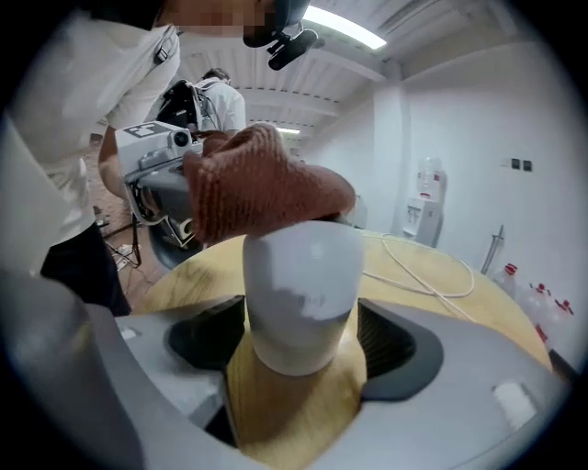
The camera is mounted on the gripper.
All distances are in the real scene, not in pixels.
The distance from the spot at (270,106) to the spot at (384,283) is 4297 mm.
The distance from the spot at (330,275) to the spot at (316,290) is 9 mm.
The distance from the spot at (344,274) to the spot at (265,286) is 38 mm.
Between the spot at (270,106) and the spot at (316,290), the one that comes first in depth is the spot at (316,290).
